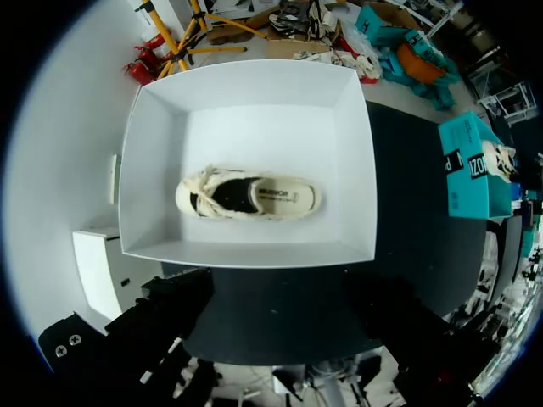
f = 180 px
- Which direction on screen, down or up, brings the white shoebox at pixel (291, 118) to the shoe at pixel (215, 192)?
A) down B) up
- A) down
- Is the shoe at pixel (215, 192) narrow enough to fit between the fingers when they open to 18 cm?
A) Yes B) No
- A) Yes
